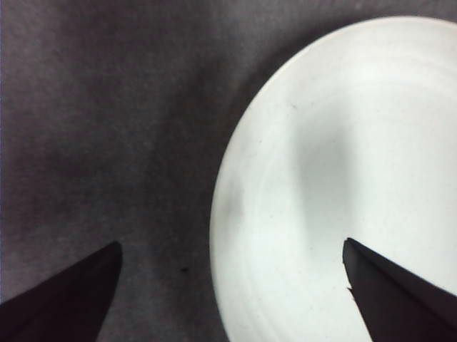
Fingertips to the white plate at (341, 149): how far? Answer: 3 in
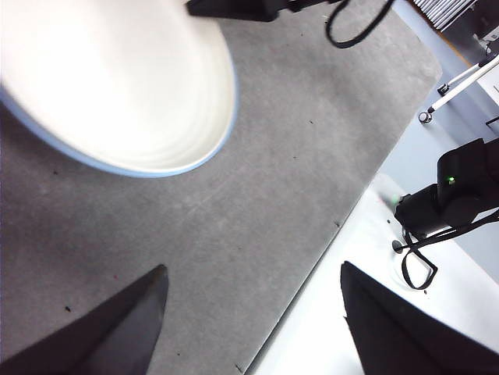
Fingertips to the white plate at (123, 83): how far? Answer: 9 in
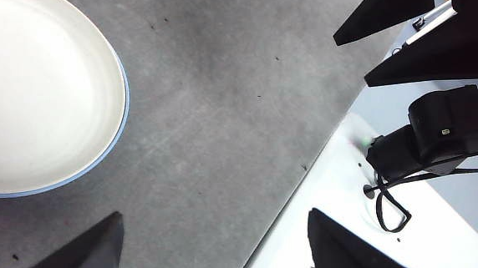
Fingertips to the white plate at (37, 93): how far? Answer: 11 in
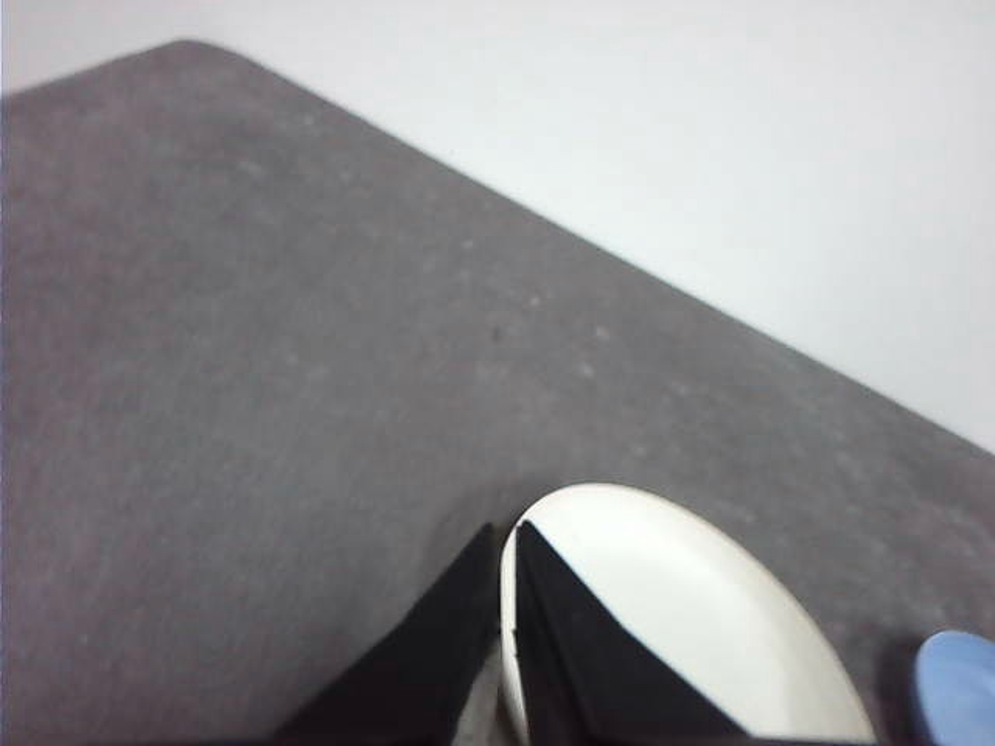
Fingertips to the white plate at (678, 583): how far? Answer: 11 in
